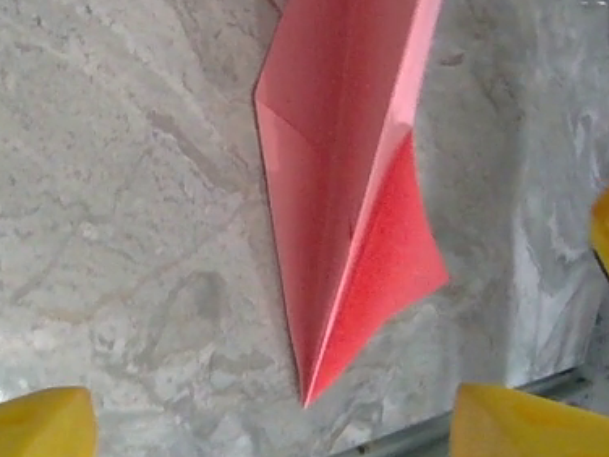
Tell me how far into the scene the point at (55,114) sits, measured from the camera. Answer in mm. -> Looks like 153 mm.
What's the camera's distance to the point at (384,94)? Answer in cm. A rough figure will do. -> The point at (384,94) sits about 21 cm away.
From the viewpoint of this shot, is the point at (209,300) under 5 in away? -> no
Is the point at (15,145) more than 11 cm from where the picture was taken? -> yes
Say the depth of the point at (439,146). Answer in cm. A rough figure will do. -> Somewhere near 32 cm.
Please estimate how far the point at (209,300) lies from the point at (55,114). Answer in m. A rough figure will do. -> It comes to 0.09 m.
